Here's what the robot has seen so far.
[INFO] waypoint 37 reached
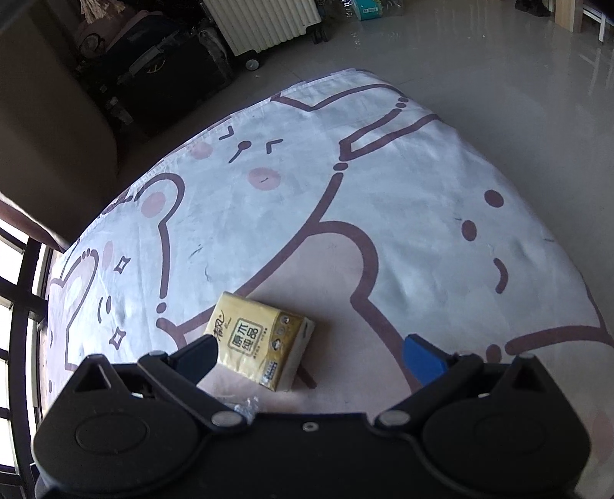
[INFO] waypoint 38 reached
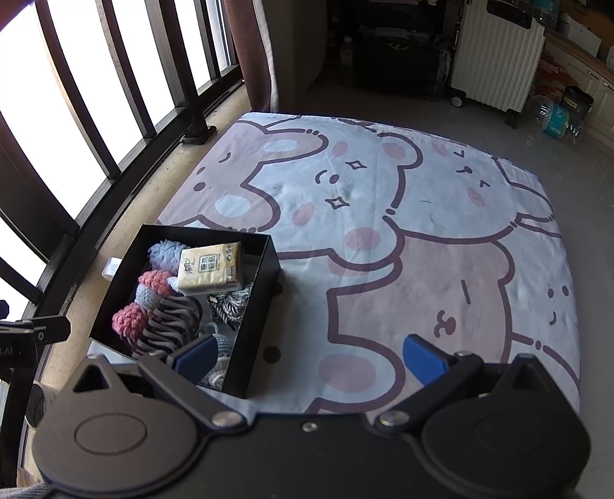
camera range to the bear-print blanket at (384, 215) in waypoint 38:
40.4 centimetres
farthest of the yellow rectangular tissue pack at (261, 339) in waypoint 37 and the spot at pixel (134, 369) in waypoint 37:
the yellow rectangular tissue pack at (261, 339) in waypoint 37
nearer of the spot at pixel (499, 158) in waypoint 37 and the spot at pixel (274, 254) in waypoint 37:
the spot at pixel (274, 254) in waypoint 37
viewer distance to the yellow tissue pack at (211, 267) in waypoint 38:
29.7 centimetres
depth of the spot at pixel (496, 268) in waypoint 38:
35.0 centimetres
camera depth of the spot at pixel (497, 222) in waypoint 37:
19.5 centimetres
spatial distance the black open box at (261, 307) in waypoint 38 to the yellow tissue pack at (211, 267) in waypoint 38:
7.0 centimetres
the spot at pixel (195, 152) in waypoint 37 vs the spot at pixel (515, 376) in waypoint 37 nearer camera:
the spot at pixel (515, 376) in waypoint 37
